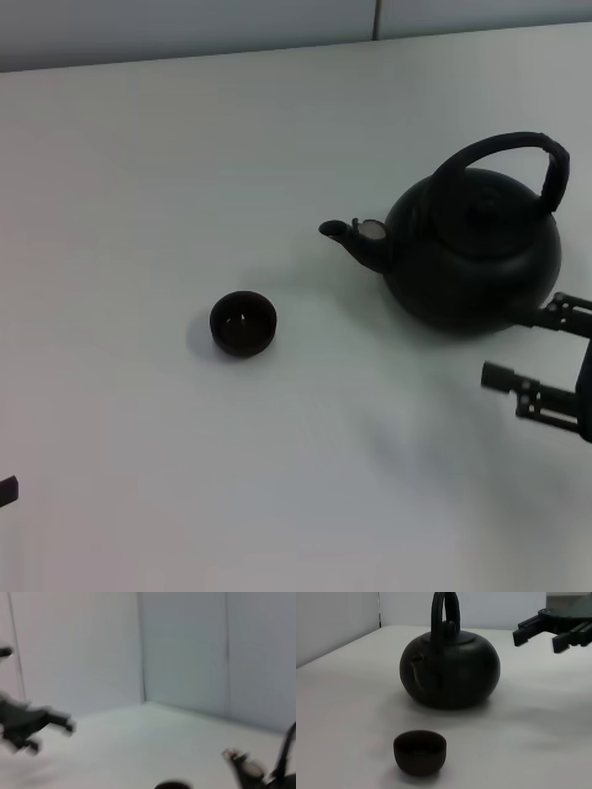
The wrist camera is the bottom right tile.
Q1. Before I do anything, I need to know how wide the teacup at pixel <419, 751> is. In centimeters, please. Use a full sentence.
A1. The true width of the teacup at pixel <419, 751> is 4.8 cm.

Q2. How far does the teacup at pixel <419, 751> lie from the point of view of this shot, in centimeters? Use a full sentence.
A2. Relative to the camera, the teacup at pixel <419, 751> sits at a depth of 39.2 cm.

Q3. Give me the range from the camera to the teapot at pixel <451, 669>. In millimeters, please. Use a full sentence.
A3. The teapot at pixel <451, 669> lies at roughly 471 mm from the camera.

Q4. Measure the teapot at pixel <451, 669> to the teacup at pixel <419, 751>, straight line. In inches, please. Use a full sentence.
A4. The 3D distance between the teapot at pixel <451, 669> and the teacup at pixel <419, 751> comes to 4.7 in.

